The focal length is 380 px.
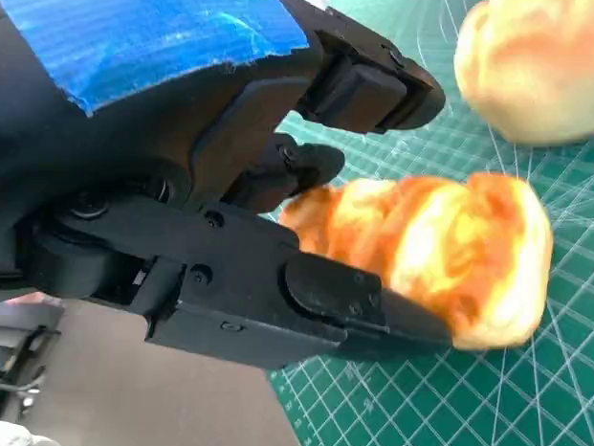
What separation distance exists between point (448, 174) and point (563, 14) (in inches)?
2.88

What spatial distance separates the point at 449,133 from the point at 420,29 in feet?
0.364

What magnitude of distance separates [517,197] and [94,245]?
0.360ft

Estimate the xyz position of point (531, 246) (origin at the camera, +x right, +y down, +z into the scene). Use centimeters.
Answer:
(6.6, 0.7, 10.5)

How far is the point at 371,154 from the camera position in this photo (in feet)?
0.729

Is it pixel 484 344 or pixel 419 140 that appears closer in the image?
pixel 484 344

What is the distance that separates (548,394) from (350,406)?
0.070 m

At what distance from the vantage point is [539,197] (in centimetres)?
13.8

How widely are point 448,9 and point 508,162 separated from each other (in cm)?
14.7

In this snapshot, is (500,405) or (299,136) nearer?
(500,405)

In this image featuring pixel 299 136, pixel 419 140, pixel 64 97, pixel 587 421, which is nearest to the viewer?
pixel 64 97

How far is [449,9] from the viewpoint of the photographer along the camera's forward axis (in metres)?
0.245

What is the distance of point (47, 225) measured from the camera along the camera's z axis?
0.058 m

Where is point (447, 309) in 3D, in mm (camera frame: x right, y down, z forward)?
(42, 24, 105)

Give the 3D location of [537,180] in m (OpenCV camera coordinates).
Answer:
(0.092, -0.016, 0.143)

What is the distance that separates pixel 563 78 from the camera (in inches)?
4.81

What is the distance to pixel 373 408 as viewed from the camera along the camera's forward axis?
0.142 m

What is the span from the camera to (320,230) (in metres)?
0.133

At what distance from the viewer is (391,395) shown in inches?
5.48

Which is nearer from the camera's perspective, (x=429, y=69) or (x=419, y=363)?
(x=419, y=363)

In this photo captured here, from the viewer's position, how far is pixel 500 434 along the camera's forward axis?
111 mm

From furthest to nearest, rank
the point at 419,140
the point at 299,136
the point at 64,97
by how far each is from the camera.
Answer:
the point at 299,136, the point at 419,140, the point at 64,97

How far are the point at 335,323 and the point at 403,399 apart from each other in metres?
0.079
